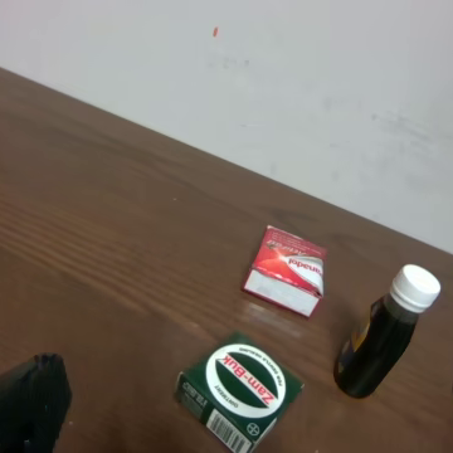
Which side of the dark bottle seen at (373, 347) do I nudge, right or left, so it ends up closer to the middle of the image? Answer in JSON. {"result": "right"}
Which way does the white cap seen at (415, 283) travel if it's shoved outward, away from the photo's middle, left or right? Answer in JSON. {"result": "right"}
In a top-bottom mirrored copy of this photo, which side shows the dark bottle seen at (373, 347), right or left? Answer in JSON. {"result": "right"}
